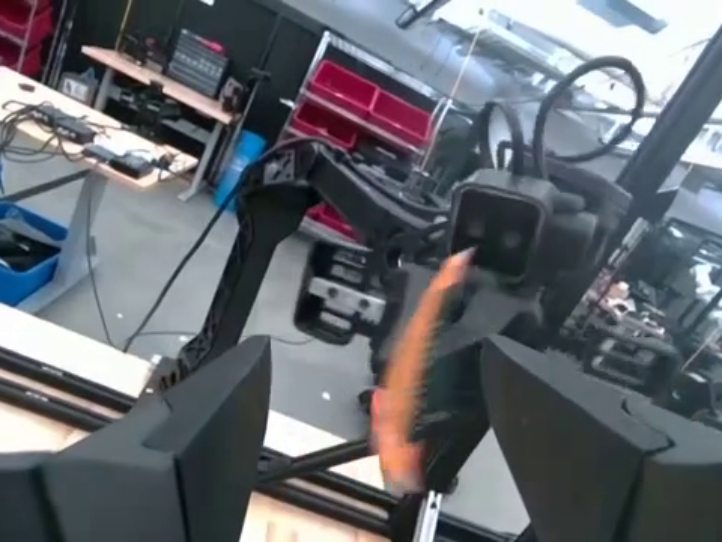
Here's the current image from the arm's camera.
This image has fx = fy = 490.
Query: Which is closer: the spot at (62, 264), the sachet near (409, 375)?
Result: The sachet near (409, 375) is nearer the lens.
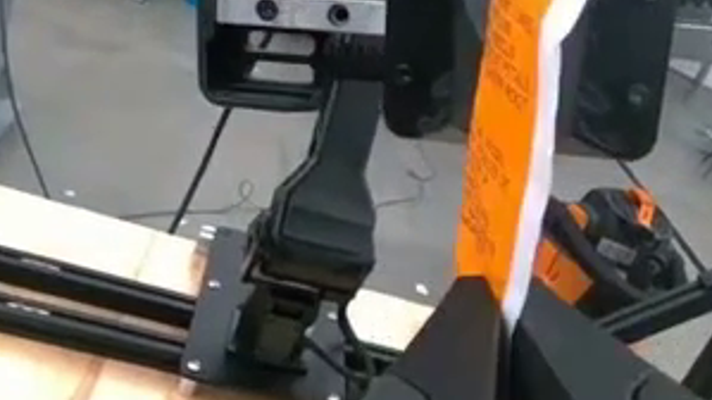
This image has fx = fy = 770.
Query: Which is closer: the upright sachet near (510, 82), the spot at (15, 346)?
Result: The upright sachet near (510, 82) is nearer the lens.
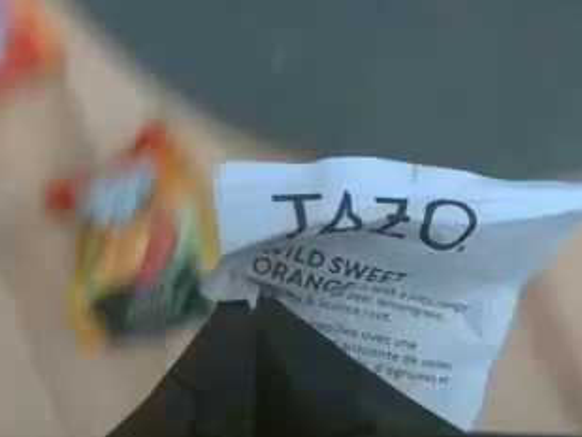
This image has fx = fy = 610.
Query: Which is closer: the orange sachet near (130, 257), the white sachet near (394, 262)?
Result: The white sachet is nearer the lens.
